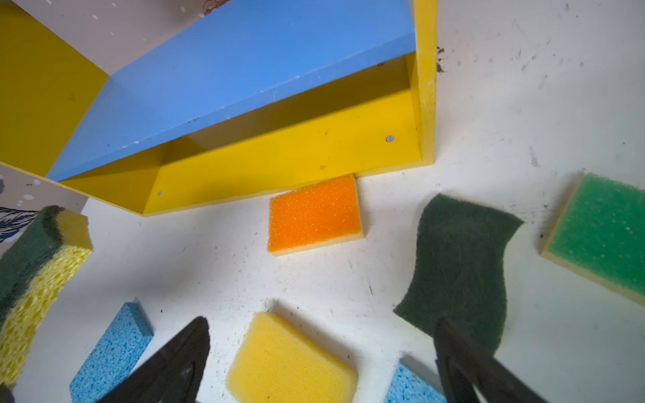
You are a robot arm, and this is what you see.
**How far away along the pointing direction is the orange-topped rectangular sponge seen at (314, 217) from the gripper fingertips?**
0.163 meters

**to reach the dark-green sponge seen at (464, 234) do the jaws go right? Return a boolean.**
true

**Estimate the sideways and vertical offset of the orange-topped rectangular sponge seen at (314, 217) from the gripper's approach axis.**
left by 0.009 meters; down by 0.046 meters

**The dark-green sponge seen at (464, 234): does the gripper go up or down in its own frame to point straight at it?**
down

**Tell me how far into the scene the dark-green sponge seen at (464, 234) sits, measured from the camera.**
0.191 meters

